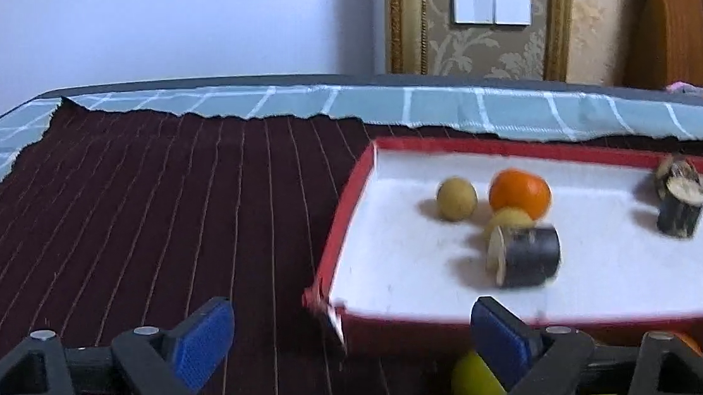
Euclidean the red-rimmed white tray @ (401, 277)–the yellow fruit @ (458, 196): 7.5 centimeters
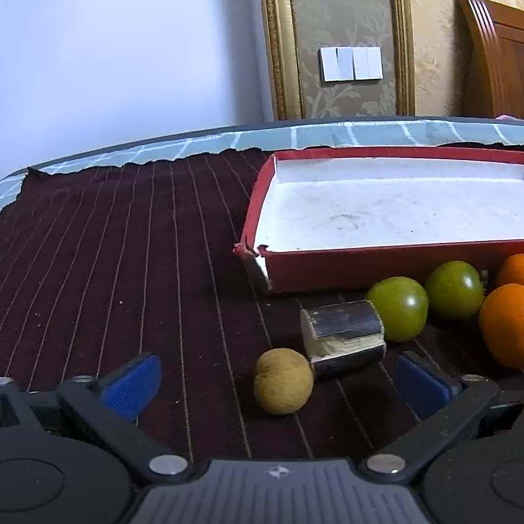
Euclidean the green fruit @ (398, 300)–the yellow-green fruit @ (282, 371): 7.0 centimeters
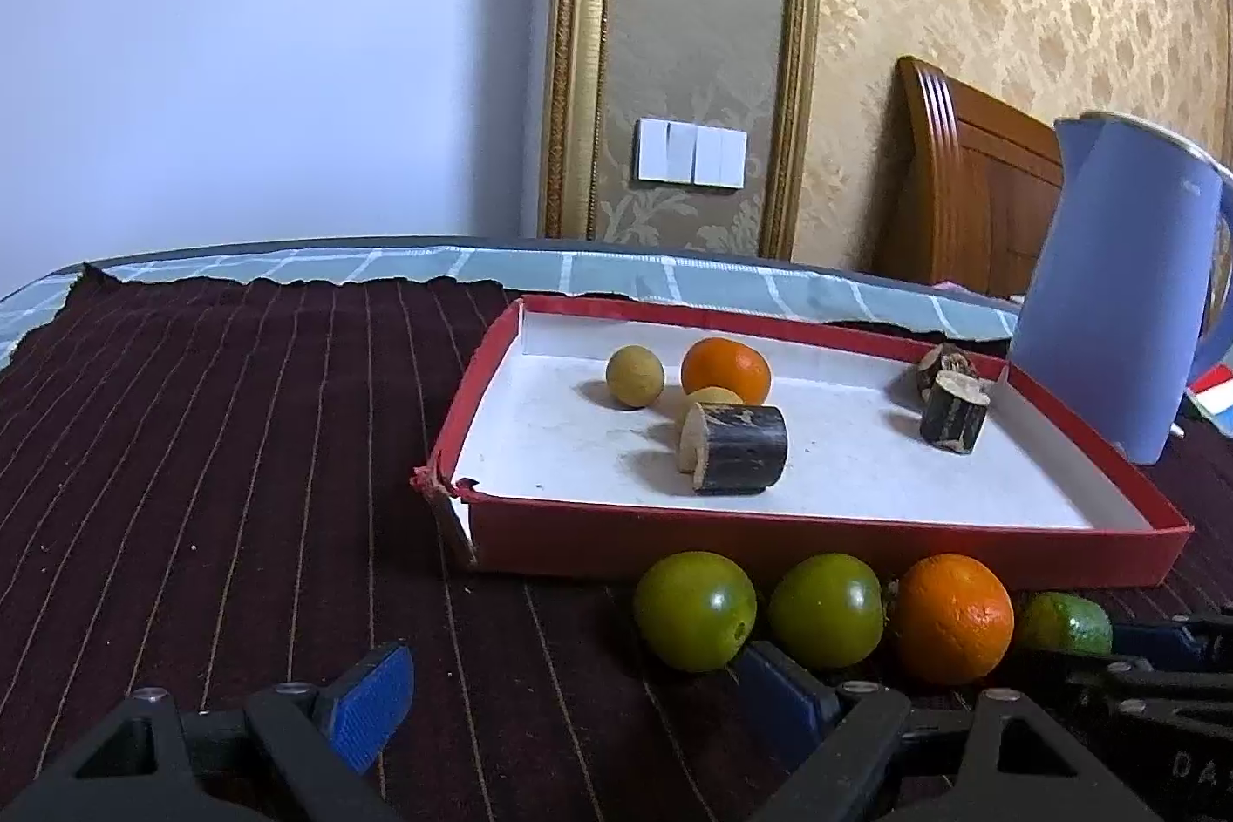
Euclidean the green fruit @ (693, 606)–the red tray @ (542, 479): 10.2 centimeters
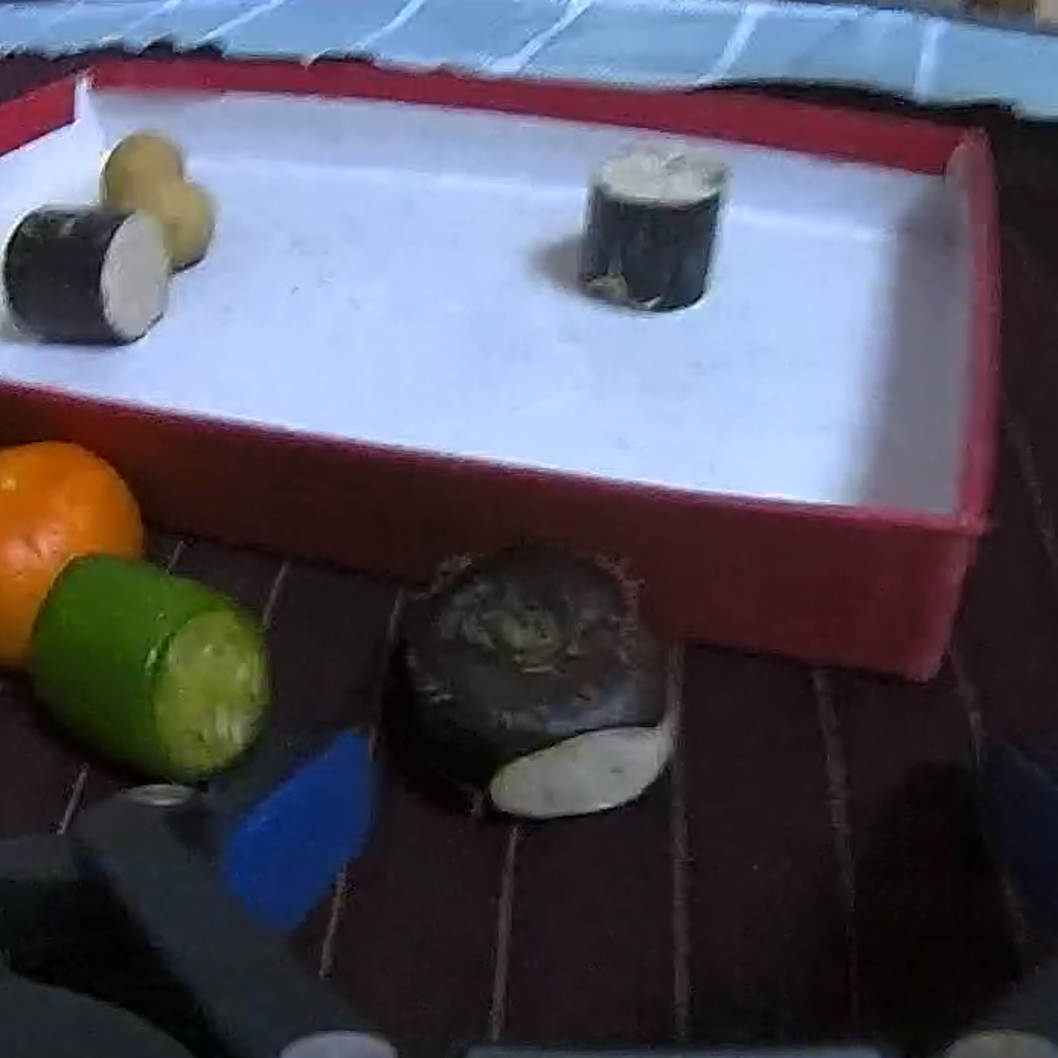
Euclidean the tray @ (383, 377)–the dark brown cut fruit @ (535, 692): 12.2 centimeters
